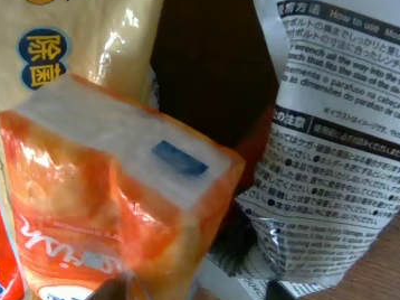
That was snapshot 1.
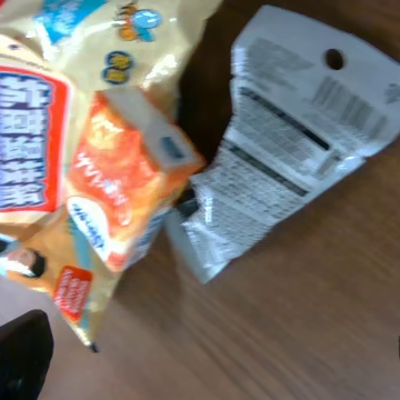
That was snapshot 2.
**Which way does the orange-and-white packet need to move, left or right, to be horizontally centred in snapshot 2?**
right

